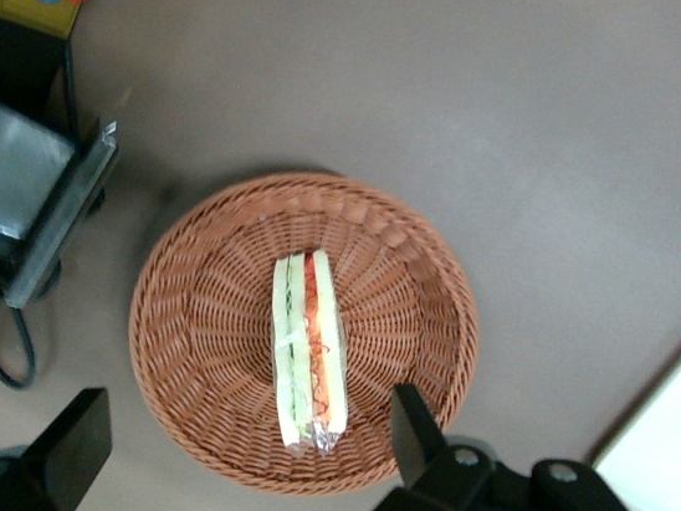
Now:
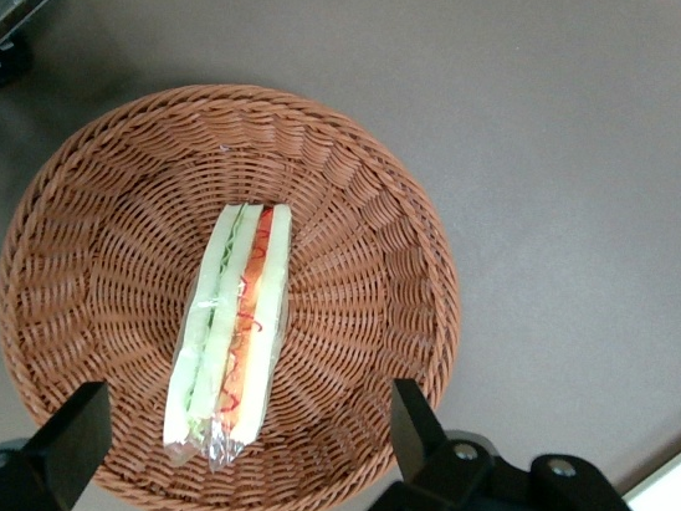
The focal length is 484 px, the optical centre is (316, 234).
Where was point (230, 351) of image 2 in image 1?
[311, 371]
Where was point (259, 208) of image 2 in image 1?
[301, 256]
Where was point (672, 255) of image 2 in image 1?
[639, 202]
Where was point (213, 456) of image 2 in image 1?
[320, 447]
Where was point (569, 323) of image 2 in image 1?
[568, 276]
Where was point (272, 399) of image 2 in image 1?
[349, 392]
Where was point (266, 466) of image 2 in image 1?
[358, 442]
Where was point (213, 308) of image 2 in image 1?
[291, 344]
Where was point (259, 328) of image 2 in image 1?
[327, 350]
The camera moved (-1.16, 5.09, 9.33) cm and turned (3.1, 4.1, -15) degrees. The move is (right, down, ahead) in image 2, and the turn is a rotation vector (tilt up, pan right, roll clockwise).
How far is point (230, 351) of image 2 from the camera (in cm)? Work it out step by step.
Same point in image 1: (311, 371)
Lens distortion: small
With the camera's turn undone = (311, 371) rotated by (-3.1, -4.1, 15) degrees = (237, 390)
Parallax in y = 390 - 351 = 39 px
Pixels from centre = 390 - 234 = 156 px
Depth = (focal length × move down - pixels from centre × move ahead) / parallax = (484 × 5.09 - 156 × 9.33) / 39 = (2463.56 - 1455.48) / 39 = 1008.08 / 39 = 25.8 cm
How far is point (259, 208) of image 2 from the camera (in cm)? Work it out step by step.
Same point in image 1: (301, 256)
Lens distortion: small
With the camera's turn undone = (301, 256) rotated by (-3.1, -4.1, 15) degrees = (258, 273)
Parallax in y = 273 - 208 = 65 px
Pixels from centre = 273 - 234 = 39 px
Depth = (focal length × move down - pixels from centre × move ahead) / parallax = (484 × 5.09 - 39 × 9.33) / 65 = (2463.56 - 363.87) / 65 = 2099.69 / 65 = 32.3 cm
